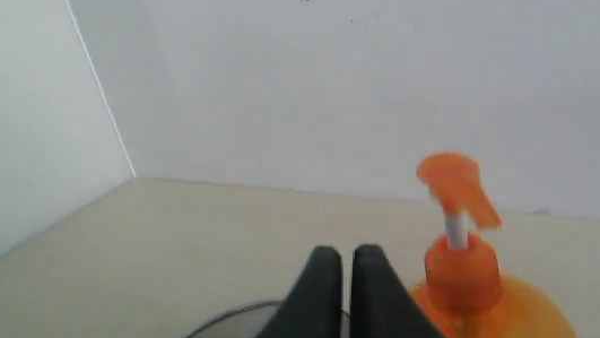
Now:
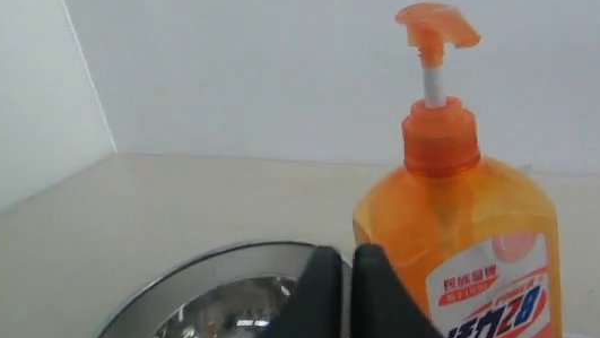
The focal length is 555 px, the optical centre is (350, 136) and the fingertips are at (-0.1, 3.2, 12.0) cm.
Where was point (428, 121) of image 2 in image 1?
[451, 263]
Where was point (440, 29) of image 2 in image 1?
[461, 200]
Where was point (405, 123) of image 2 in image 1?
[427, 259]
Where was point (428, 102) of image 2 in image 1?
[450, 244]
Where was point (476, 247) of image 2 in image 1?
out of view
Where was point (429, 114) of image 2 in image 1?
[452, 256]
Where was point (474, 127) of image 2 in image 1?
[496, 265]
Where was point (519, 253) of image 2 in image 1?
out of view
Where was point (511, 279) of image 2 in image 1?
out of view
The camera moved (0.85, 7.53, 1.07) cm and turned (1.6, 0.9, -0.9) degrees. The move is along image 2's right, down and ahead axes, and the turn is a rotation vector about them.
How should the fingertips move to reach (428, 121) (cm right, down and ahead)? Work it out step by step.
Match in image 1: (451, 263)
Lens distortion: small
Corrected for the turn = (451, 263) rotated by (-1.6, -0.9, 0.9) degrees = (441, 281)
Disparity in y = 281 − 121 = 160 px
Pixels from centre = 281 − 136 = 145 px
Depth = (focal length × move down − pixels from centre × move ahead) / disparity = (555 × 7.53 − 145 × 1.07) / 160 = (4179.15 − 155.15) / 160 = 4024 / 160 = 25.1 cm
Right of the camera = (x − centre x) × depth / focal length = (428 − 350) × 25.1 / 555 = 3.5 cm
Down from the camera = (y − centre y) × depth / focal length = (121 − 136) × 25.1 / 555 = -0.7 cm
Offset = (right, down, depth) − fingertips = (3.5, -0.7, 25.1) − (-0.1, 3.2, 12.0) = (3.6, -3.9, 13.1) cm
Between the fingers? no
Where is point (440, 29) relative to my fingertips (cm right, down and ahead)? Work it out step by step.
Match in image 1: (461, 200)
Lens distortion: small
Corrected for the turn = (461, 200) rotated by (-1.6, -0.9, 0.9) degrees = (451, 217)
Disparity in y = 217 − 29 = 188 px
Pixels from centre = 217 − 136 = 81 px
Depth = (focal length × move down − pixels from centre × move ahead) / disparity = (555 × 7.53 − 81 × 1.07) / 188 = (4179.15 − 86.67) / 188 = 4092.48 / 188 = 21.8 cm
Right of the camera = (x − centre x) × depth / focal length = (440 − 350) × 21.8 / 555 = 3.5 cm
Down from the camera = (y − centre y) × depth / focal length = (29 − 136) × 21.8 / 555 = -4.2 cm
Offset = (right, down, depth) − fingertips = (3.5, -4.2, 21.8) − (-0.1, 3.2, 12.0) = (3.6, -7.4, 9.8) cm
Between the fingers? no
